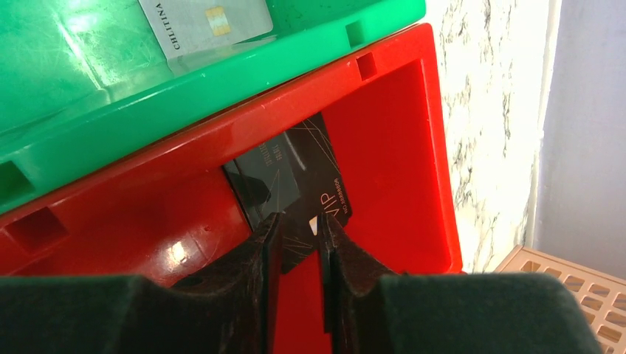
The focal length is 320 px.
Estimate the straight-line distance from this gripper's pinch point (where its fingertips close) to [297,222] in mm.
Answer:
33

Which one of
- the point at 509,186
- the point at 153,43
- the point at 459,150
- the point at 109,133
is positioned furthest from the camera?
the point at 509,186

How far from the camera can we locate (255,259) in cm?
8.9

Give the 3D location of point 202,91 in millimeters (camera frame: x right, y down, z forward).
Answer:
(-26, -20, 72)

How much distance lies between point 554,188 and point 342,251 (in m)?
0.433

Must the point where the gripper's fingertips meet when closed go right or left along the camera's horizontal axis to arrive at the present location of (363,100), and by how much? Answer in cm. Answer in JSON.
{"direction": "right", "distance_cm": 2.8}

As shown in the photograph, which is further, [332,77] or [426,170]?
[426,170]

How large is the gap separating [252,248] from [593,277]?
41.0 centimetres

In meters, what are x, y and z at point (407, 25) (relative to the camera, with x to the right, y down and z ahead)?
(0.031, -0.051, 0.106)

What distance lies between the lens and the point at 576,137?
1.223ft

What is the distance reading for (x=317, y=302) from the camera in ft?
0.539

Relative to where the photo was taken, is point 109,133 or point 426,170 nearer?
point 109,133

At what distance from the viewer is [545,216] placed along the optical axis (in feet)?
1.398

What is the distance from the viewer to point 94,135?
0.204 ft

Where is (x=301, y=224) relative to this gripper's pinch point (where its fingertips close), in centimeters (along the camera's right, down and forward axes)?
(-0.1, 0.8, 3.3)

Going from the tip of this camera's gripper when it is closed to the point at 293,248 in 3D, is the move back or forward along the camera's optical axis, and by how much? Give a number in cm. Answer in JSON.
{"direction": "forward", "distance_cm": 3.4}

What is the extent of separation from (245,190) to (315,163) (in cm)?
4.2

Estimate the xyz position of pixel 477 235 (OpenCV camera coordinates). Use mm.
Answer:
(169, 59, 333)

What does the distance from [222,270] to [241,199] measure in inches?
3.27

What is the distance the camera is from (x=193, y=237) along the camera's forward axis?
6.06 inches

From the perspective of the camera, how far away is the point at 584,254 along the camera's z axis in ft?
1.312

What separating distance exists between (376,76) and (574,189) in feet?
1.377

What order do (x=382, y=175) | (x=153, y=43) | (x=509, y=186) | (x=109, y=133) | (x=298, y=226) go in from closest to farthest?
(x=109, y=133), (x=153, y=43), (x=382, y=175), (x=298, y=226), (x=509, y=186)

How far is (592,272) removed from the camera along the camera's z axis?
34.5 centimetres

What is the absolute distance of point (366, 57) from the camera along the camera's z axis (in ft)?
0.318

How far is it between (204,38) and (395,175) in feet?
0.347

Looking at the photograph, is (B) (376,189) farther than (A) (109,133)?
Yes
